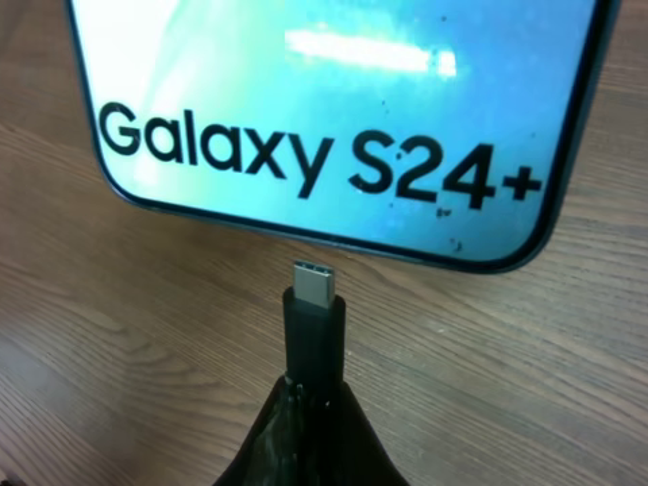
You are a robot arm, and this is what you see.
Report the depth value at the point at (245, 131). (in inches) Around 2.5 in.
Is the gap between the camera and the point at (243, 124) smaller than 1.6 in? no
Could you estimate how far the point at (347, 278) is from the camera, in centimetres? 41.0 cm from the camera.
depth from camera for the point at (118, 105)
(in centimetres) Around 6.8 cm.
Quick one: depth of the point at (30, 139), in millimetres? Around 608 mm.
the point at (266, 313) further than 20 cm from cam yes
